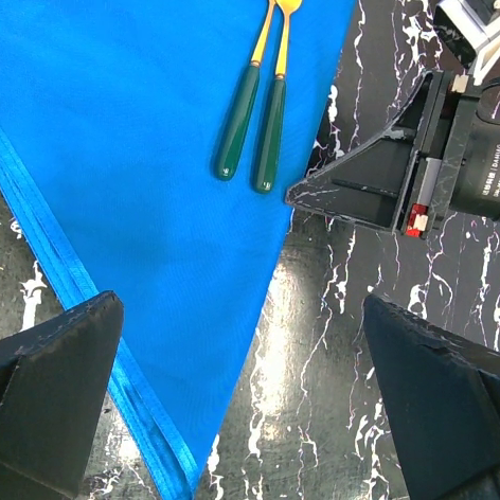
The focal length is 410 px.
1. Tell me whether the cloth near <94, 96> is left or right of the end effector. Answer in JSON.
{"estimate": "left"}
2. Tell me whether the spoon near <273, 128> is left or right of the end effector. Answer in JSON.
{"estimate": "right"}
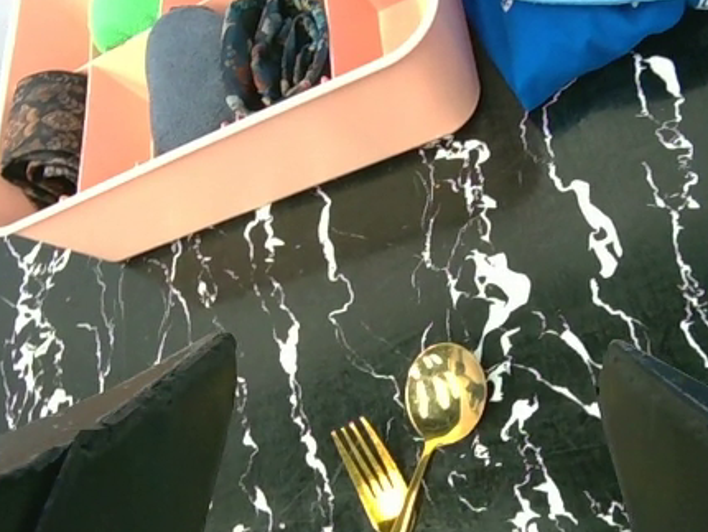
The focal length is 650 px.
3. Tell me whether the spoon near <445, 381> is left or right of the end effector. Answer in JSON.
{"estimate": "right"}
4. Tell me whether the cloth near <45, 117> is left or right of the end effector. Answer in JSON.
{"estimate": "left"}
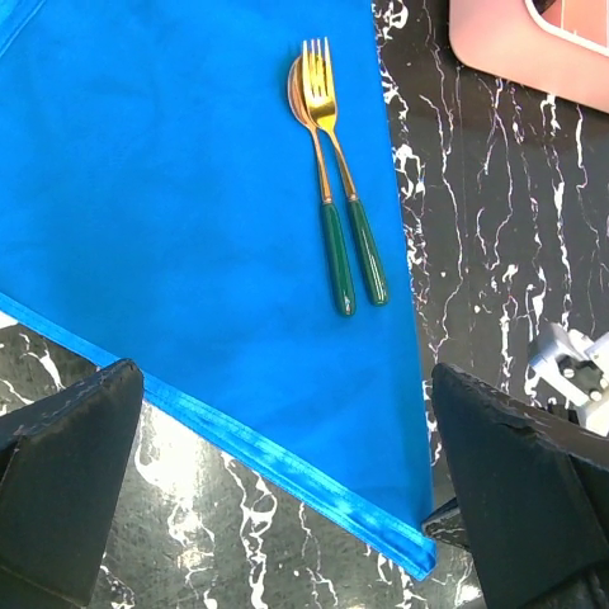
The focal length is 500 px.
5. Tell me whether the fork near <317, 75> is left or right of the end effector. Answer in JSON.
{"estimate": "right"}
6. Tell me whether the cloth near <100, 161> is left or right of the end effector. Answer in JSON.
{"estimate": "left"}
